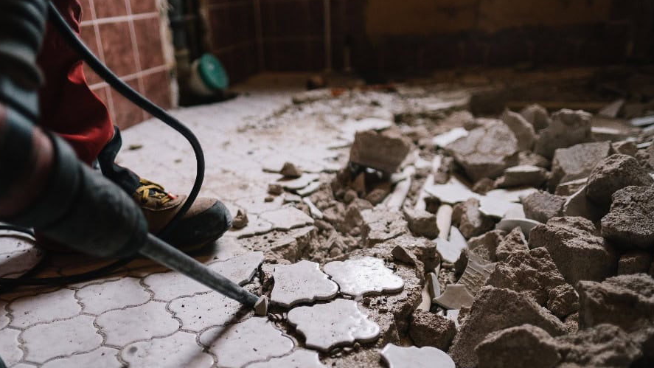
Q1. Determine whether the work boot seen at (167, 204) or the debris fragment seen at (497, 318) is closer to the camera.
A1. The debris fragment, it seems.

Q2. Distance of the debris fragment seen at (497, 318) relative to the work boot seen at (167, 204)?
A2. That's roughly 24.3in.

